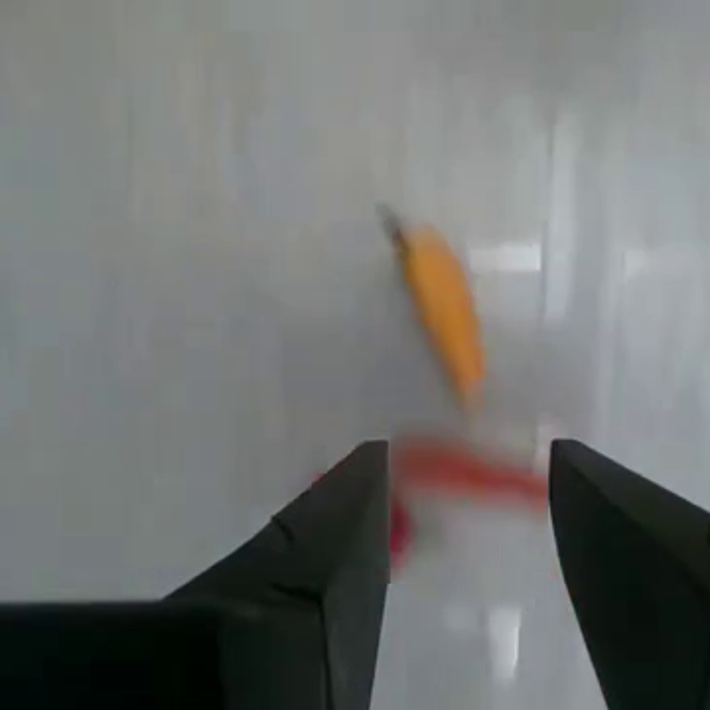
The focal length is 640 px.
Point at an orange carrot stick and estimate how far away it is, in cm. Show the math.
Location: (438, 314)
Edges: (414, 226), (479, 389)
Size in the image = √((479 − 414)² + (389 − 226)²) = 175 px
Real size ≈ 5.5 cm
Distance from the camera = focal length × real size ÷ size in the image = 640 × 5.5 ÷ 175 = 20.1 cm
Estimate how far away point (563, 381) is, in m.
0.21
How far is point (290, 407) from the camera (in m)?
0.21
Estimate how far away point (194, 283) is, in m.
0.21
